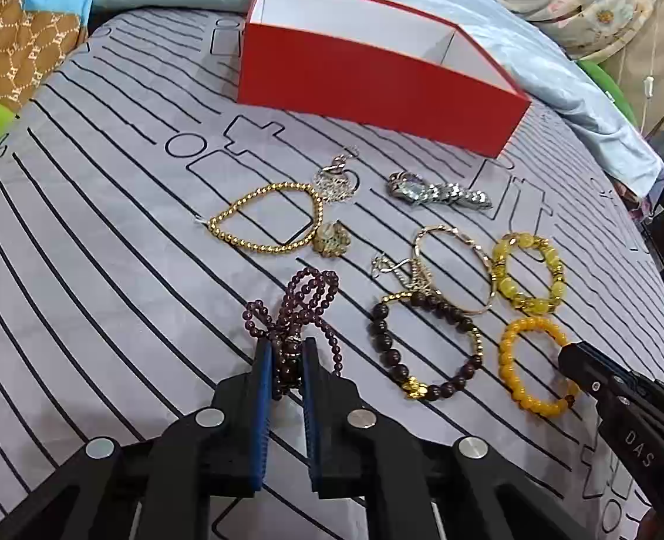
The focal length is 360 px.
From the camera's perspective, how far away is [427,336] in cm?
17.8

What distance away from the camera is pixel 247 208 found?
0.187m

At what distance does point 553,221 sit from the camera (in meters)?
0.269

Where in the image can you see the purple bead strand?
[297, 308]

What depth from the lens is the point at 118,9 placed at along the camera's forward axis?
0.290 m

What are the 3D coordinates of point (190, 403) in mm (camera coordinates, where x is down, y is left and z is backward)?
(54, 55, -129)

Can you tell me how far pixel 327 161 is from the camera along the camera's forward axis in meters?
0.226

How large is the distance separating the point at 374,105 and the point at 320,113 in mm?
41

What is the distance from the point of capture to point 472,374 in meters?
0.167

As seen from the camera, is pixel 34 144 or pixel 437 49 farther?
pixel 437 49

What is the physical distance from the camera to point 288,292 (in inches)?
6.05

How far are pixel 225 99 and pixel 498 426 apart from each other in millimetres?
274

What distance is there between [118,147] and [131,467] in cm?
19.2

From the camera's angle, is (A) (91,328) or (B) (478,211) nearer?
(A) (91,328)

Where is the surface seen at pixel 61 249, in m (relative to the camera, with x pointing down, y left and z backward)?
(-0.009, 0.132, -0.141)

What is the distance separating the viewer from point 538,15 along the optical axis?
0.890 metres

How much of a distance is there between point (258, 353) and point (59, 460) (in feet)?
0.317

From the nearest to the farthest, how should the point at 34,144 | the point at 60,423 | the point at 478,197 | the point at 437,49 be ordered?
the point at 60,423 → the point at 34,144 → the point at 478,197 → the point at 437,49
